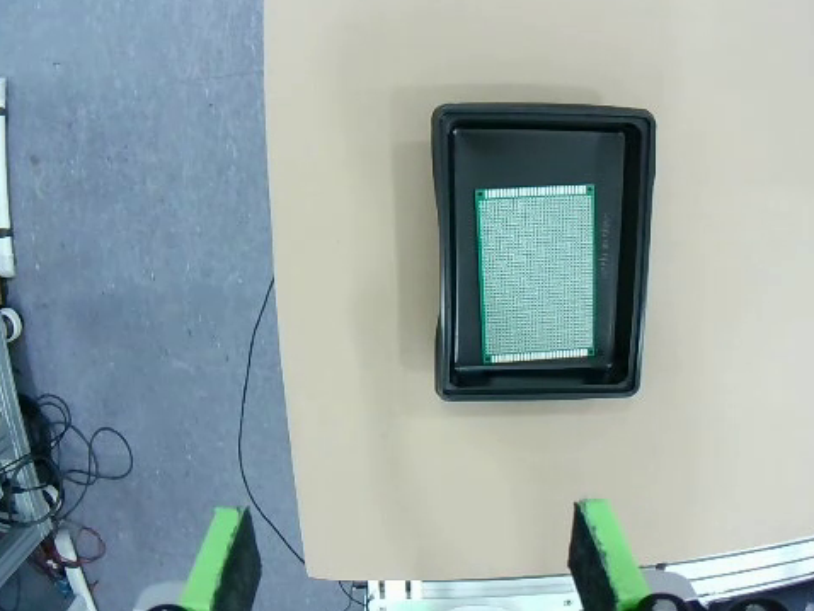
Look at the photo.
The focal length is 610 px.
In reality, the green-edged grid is 8.0 centimetres wide.
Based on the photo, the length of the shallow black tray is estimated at 18.8 centimetres.
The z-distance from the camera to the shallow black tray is 38.1 centimetres.
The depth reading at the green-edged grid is 39.7 centimetres.
